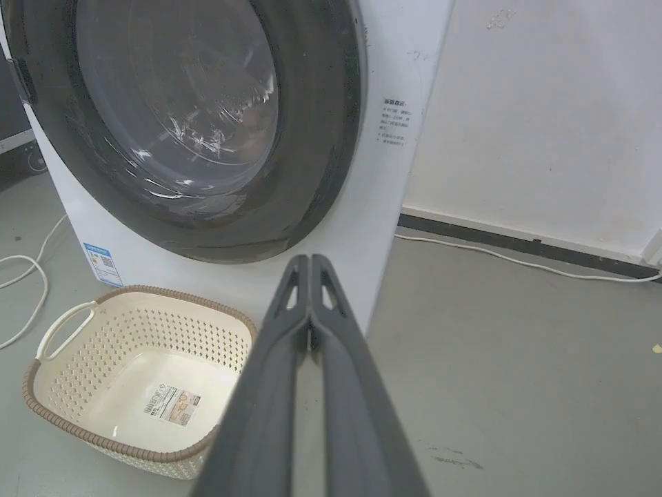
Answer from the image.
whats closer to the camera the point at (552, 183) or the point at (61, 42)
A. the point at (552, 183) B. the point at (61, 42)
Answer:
B. the point at (61, 42)
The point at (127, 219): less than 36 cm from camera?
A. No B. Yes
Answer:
A. No
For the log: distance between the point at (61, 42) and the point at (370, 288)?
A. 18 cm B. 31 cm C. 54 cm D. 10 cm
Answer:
C. 54 cm
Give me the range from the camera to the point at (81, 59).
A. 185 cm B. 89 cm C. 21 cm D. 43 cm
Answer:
D. 43 cm
